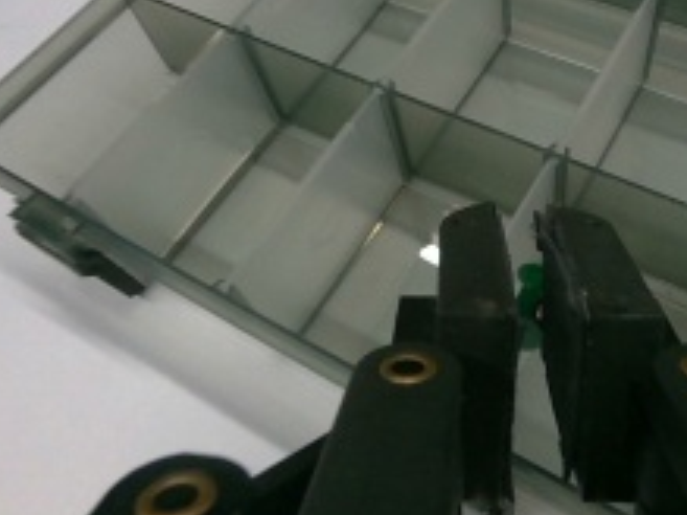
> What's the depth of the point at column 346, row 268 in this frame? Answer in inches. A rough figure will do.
8 inches
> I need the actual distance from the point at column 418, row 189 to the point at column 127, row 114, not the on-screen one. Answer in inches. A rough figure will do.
4 inches
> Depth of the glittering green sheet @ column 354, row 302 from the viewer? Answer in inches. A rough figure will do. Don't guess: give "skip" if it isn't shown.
skip
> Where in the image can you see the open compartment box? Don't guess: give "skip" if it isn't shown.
column 428, row 130
